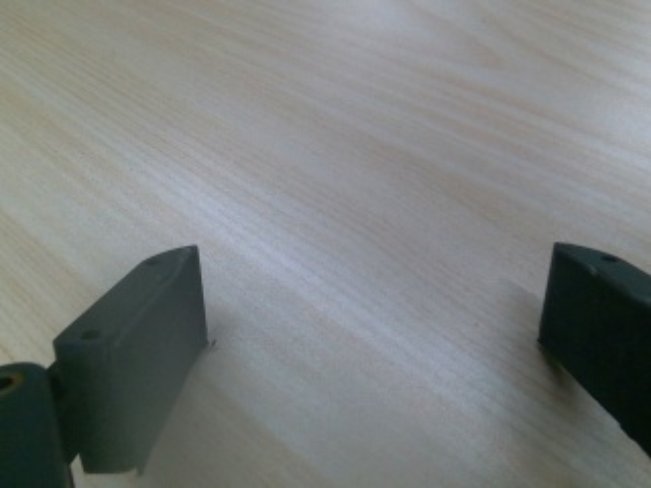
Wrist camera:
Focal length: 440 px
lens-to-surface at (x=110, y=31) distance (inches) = 6
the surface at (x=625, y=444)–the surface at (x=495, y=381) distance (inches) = 1
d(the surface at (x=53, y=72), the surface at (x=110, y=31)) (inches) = 1
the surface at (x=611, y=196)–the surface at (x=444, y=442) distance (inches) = 3
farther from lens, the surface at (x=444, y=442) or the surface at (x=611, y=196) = surface at (x=611, y=196)
